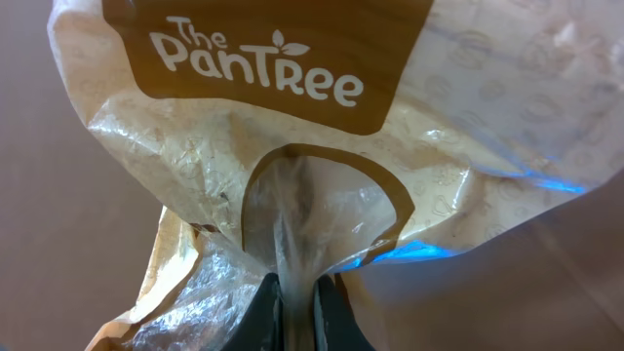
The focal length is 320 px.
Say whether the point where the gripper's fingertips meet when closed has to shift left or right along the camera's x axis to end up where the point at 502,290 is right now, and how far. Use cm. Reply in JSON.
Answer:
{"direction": "right", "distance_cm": 12.7}

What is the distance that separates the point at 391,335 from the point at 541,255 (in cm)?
12.0

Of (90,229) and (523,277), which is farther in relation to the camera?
(90,229)

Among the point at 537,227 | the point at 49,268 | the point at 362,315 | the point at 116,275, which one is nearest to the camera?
the point at 537,227

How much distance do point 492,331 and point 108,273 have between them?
1.184ft

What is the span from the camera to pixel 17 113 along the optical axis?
1.027ft

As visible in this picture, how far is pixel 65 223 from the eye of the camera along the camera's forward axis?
333 mm

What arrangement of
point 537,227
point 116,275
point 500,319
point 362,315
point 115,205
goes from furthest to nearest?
point 116,275 → point 115,205 → point 362,315 → point 500,319 → point 537,227

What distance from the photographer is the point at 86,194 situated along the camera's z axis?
1.034ft

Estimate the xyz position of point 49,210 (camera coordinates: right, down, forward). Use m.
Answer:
(-0.279, 0.039, 0.336)

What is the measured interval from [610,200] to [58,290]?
0.51m

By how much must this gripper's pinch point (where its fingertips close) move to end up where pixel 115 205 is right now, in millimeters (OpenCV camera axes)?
(-189, -4, 212)

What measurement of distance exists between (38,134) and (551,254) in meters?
0.45

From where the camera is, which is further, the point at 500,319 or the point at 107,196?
the point at 107,196

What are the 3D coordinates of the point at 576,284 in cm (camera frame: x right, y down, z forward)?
(16.3, 6.7, 19.1)

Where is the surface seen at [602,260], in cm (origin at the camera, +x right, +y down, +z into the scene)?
(17.1, 5.1, 18.3)

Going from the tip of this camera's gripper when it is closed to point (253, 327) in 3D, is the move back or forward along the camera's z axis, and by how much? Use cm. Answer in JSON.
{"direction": "back", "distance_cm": 3.2}

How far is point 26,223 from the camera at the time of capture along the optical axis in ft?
1.15

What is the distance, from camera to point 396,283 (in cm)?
23.0

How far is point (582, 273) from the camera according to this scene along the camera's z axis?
18.8 centimetres

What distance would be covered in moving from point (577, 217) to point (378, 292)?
133mm

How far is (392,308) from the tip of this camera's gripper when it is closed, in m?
0.17

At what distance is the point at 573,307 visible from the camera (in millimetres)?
195

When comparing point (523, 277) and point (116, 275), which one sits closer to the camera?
point (523, 277)

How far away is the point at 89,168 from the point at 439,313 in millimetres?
336

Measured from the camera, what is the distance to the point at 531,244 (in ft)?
0.63

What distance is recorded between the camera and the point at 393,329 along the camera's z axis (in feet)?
0.79
